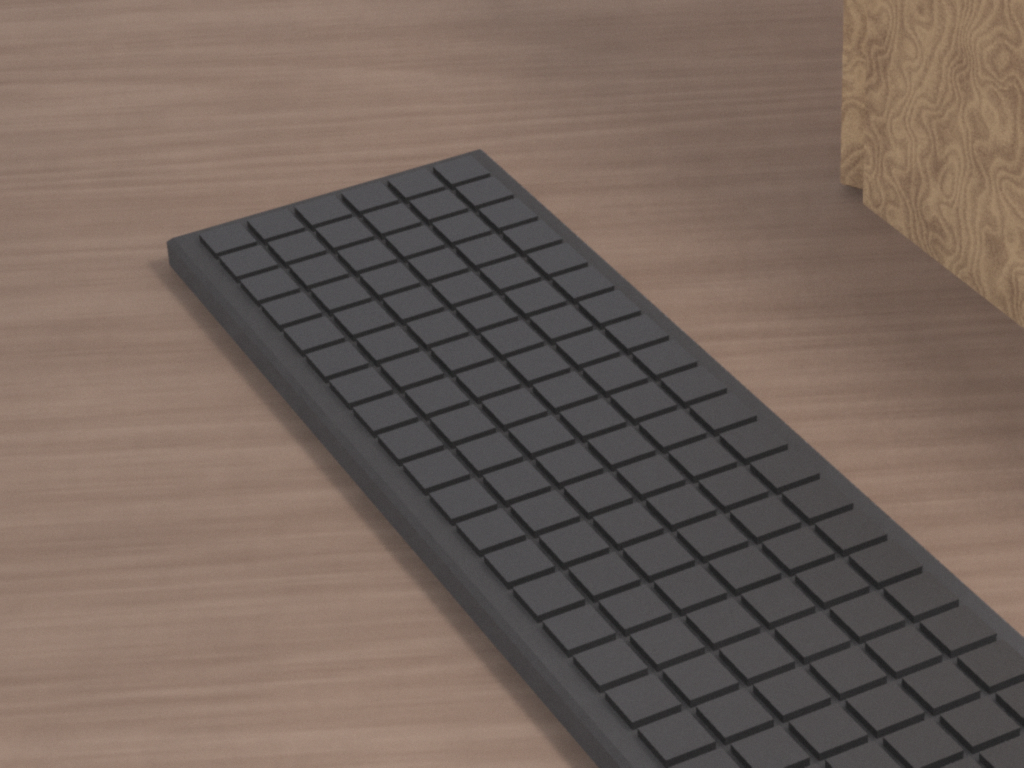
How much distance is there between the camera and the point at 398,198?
42.99 inches

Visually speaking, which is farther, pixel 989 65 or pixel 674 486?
pixel 989 65

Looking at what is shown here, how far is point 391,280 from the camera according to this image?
1037 millimetres

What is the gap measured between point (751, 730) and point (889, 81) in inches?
12.51

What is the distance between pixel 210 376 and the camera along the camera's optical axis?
40.22 inches

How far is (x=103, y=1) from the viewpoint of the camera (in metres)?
1.277

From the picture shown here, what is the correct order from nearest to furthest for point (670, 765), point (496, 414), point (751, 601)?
point (670, 765) → point (751, 601) → point (496, 414)

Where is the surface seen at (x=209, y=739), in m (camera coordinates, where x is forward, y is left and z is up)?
(0.858, 0.088, -0.104)

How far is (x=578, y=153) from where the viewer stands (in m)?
1.144

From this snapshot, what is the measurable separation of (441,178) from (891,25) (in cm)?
17.8

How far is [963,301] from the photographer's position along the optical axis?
3.413 ft

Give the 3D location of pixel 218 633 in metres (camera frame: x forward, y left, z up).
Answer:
(0.900, 0.090, -0.076)

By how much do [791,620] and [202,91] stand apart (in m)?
0.436

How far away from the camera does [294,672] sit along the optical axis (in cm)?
88.2

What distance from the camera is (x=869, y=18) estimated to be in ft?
3.471

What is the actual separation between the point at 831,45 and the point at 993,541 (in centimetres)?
34.6

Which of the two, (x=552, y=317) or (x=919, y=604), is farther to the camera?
(x=552, y=317)
